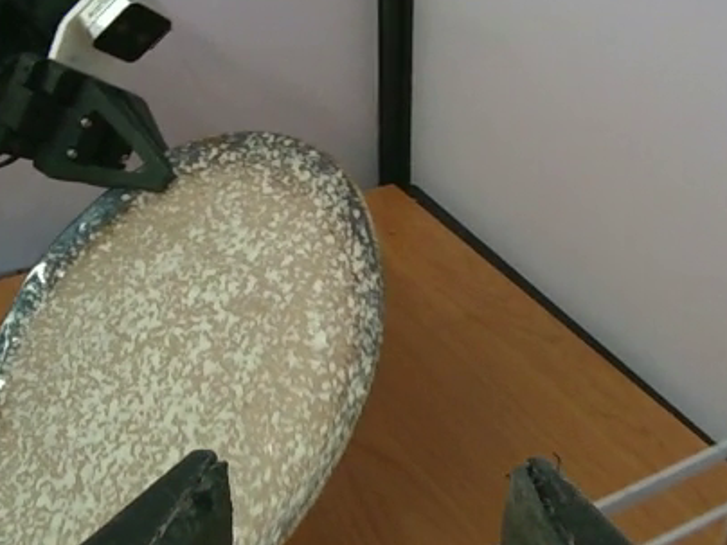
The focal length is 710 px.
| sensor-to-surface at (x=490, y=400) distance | 494 millimetres |
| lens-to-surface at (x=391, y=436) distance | 468 millimetres |
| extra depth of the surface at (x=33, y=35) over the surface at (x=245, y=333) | 119 millimetres |
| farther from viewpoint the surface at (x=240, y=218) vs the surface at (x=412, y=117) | the surface at (x=412, y=117) |
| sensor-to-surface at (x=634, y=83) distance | 455 millimetres |
